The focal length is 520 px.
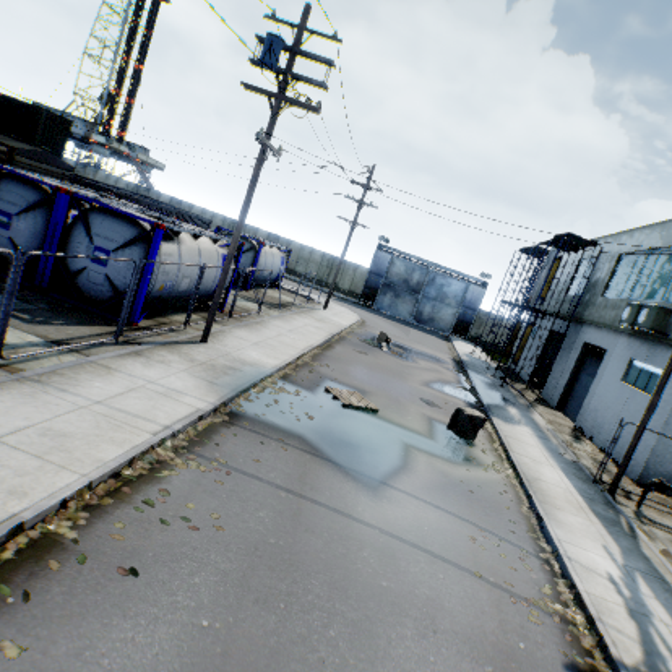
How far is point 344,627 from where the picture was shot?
618 centimetres

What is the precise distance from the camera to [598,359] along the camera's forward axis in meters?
25.0

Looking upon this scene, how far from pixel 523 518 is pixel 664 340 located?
11076mm

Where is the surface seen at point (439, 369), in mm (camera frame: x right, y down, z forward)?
(5774, 1897, 28490)

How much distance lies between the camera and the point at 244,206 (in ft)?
50.2

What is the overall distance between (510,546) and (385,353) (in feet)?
59.0

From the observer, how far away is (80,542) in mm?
6144

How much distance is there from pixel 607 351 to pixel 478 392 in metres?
6.15

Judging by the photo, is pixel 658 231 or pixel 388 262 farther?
pixel 388 262

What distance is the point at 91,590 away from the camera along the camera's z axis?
5510 millimetres

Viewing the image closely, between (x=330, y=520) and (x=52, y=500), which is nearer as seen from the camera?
(x=52, y=500)

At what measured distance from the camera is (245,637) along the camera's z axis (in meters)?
5.54

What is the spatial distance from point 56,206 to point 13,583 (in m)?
12.4

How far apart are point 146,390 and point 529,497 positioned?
9.27 m

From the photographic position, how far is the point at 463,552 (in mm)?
8955

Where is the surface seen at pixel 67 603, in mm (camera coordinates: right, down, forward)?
(-2670, 2680, 5249)

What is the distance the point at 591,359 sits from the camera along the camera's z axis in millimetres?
25829

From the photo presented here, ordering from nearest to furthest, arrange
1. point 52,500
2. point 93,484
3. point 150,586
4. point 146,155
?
point 150,586 → point 52,500 → point 93,484 → point 146,155

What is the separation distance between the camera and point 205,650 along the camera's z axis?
521 centimetres

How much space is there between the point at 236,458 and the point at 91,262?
8.61 m

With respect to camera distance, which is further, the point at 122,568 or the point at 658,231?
the point at 658,231

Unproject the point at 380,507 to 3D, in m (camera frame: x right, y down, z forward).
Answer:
(0.86, 3.22, 9.62)

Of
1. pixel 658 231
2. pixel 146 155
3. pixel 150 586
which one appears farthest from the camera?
pixel 146 155
